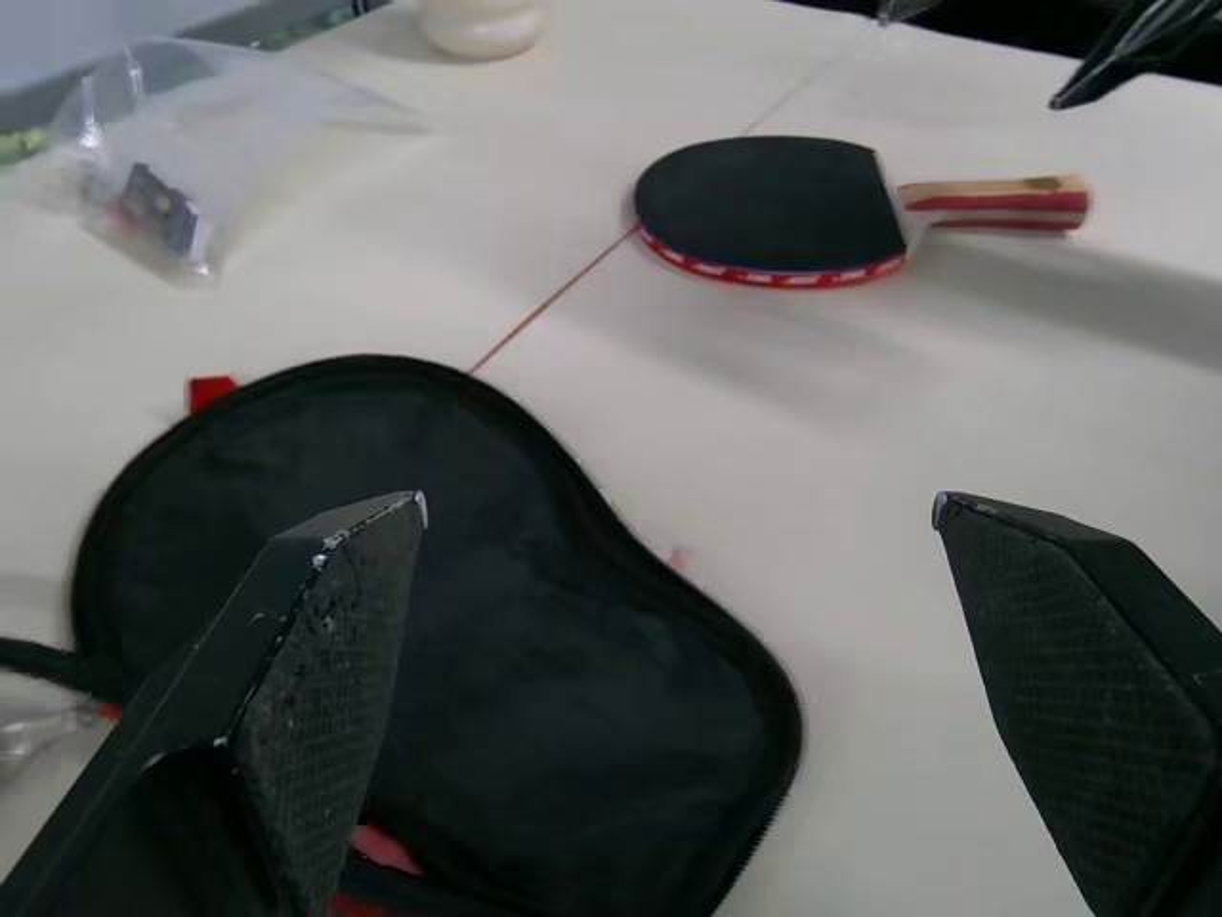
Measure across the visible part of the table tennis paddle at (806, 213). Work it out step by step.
Physical size ≈ 24.1 cm
Edges: (638, 213), (1087, 213)
Size in pixels = 1087 − 638 = 449 px
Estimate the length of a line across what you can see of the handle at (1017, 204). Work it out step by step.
Physical size ≈ 9.8 cm
Edges: (902, 204), (1091, 204)
Size in pixels = 1091 − 902 = 189 px
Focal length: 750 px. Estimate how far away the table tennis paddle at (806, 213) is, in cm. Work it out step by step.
Distance = focal length × physical size ÷ size in pixels = 750 × 24.1 ÷ 449 = 40.3 cm
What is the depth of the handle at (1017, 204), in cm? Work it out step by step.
Distance = focal length × physical size ÷ size in pixels = 750 × 9.8 ÷ 189 = 38.9 cm
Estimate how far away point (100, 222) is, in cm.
42.6
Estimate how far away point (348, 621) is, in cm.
7.5
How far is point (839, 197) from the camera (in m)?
0.417
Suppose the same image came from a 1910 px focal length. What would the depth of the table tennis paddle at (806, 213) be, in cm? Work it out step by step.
Distance = focal length × physical size ÷ size in pixels = 1910 × 24.1 ÷ 449 = 102.5 cm
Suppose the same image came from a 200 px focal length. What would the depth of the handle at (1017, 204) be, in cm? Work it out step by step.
Distance = focal length × physical size ÷ size in pixels = 200 × 9.8 ÷ 189 = 10.4 cm
